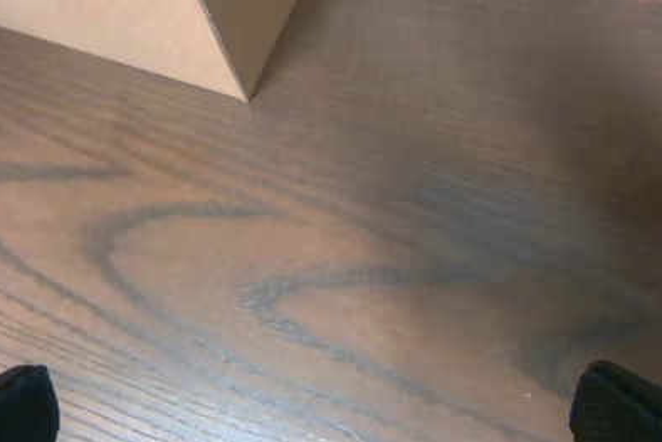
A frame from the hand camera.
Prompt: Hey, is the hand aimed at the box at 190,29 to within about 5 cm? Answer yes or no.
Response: no

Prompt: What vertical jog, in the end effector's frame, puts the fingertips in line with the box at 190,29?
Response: 4.0 cm up

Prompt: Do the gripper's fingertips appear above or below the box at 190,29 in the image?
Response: below

